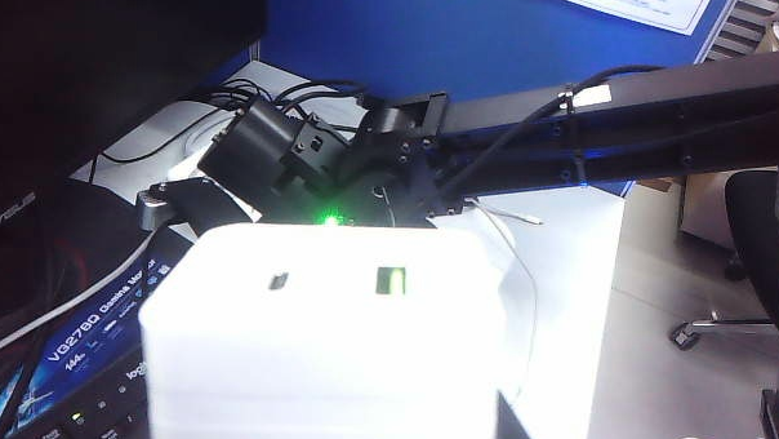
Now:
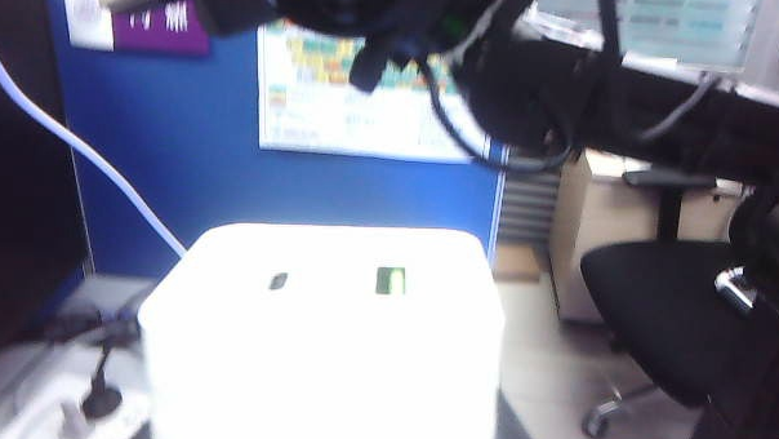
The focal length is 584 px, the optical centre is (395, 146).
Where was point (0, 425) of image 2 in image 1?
[173, 161]
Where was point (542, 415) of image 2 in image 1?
[633, 311]
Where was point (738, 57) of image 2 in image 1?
out of view
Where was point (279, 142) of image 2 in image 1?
out of view
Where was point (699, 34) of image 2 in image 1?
out of view
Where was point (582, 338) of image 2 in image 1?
[697, 255]
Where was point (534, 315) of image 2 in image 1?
[652, 220]
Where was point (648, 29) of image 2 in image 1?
out of view
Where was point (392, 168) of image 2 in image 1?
[578, 18]
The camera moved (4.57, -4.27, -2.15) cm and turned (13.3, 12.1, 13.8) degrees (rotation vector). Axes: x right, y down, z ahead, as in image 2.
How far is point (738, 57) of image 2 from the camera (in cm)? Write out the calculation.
Match in image 1: out of view, so can't triangulate
Depth ≈ 192.7 cm
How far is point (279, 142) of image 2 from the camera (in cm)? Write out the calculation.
Match in image 1: out of view, so can't triangulate
Depth ≈ 75.4 cm
